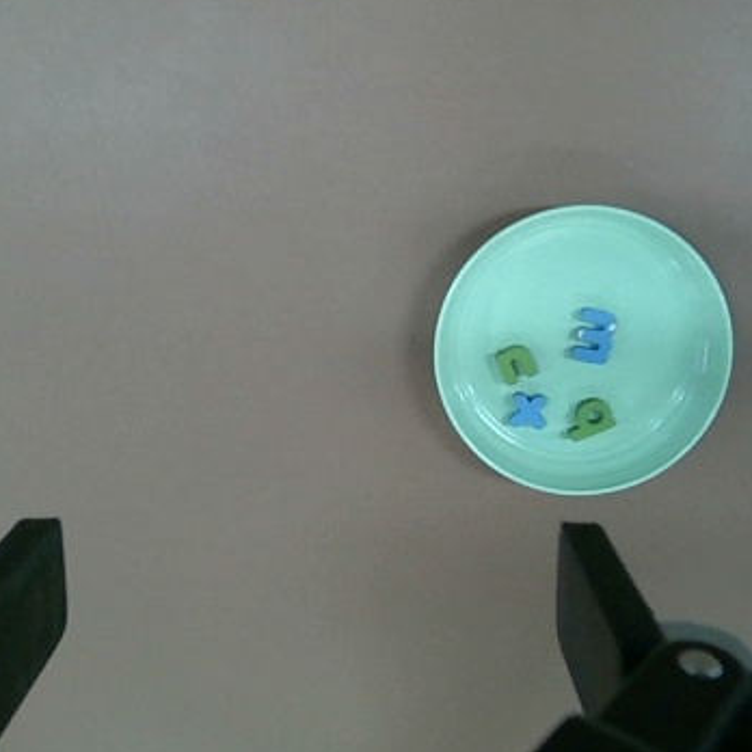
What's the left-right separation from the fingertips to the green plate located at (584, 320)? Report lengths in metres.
0.163 meters right
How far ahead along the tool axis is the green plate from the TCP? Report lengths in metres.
0.416 meters
